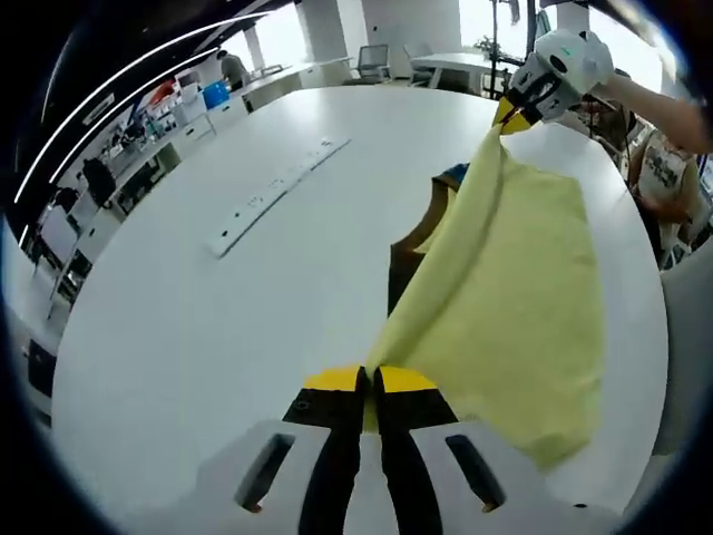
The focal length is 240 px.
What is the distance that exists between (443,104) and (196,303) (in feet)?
2.071

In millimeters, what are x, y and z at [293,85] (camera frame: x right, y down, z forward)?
(-875, -2151, 2113)

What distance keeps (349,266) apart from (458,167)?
7.58 inches

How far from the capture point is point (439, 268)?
0.544 feet

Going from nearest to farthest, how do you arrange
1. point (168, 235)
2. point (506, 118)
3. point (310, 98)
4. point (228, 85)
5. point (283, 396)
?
point (283, 396) → point (506, 118) → point (168, 235) → point (310, 98) → point (228, 85)

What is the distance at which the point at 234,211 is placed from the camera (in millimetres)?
294

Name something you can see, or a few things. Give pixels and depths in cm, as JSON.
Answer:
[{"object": "garment", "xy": [416, 246], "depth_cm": 20.8}, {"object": "pale yellow fabric sheet", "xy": [511, 290], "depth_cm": 16.9}]

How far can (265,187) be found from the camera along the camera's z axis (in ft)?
1.031

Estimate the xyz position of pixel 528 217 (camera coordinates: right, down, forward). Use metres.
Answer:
(0.179, -0.053, 0.213)

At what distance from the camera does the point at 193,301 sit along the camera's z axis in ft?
0.693

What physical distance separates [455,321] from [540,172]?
28.7cm

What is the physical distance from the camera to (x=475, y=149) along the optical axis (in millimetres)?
310

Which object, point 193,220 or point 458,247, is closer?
point 458,247

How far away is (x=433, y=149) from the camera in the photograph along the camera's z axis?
31.6 cm

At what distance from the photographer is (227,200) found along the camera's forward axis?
317 millimetres

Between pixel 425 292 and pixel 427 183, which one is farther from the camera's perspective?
pixel 427 183

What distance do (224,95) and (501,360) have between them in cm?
269.8

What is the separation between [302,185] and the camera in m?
0.301
